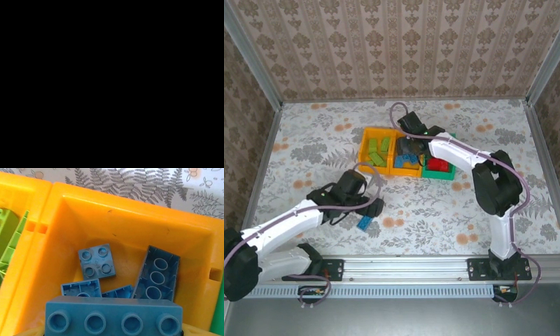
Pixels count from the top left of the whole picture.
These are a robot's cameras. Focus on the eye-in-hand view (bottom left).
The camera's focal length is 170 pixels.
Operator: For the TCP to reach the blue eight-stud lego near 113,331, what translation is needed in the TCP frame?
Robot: right: 0.0 inches, up: 0.6 inches and back: 0.5 inches
